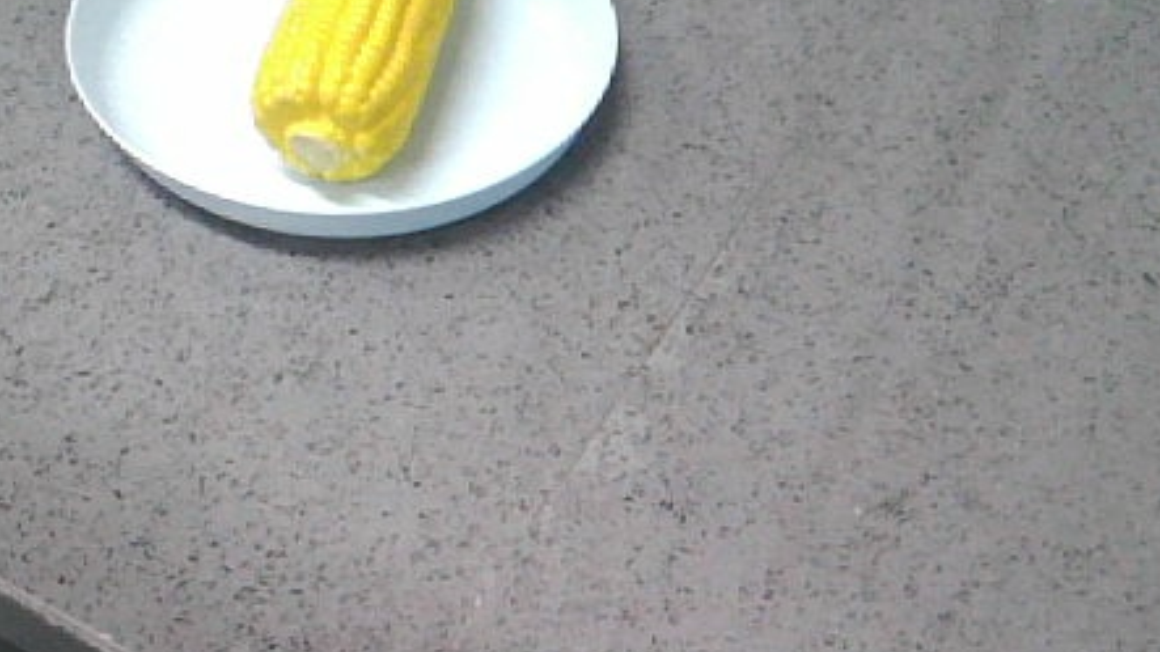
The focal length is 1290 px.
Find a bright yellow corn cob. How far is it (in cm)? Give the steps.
Position in the image: (357, 35)
Opposite edges: (287, 11), (436, 61)
Apparent span = sqrt((436 - 287)^2 + (61 - 11)^2) = 157 px
Actual span: about 4.8 cm
Distance from the camera = focal length * actual span / apparent span = 1290 * 4.8 / 157 = 39.4 cm
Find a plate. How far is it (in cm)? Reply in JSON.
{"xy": [179, 6], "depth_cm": 46.4}
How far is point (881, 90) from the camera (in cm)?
46.5
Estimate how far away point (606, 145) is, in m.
0.442
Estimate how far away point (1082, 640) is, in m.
0.344
